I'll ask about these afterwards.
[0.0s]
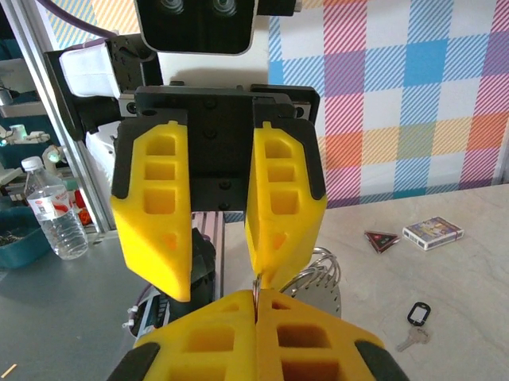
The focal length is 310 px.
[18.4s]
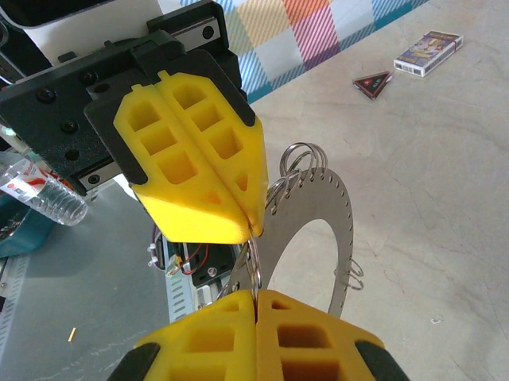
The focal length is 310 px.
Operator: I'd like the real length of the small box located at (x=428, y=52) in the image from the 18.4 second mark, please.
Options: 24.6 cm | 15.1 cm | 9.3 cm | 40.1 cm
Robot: 9.3 cm
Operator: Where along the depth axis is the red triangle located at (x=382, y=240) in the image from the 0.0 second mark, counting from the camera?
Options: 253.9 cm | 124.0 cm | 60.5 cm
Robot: 60.5 cm
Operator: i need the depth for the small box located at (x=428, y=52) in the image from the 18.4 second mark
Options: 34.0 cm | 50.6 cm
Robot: 50.6 cm
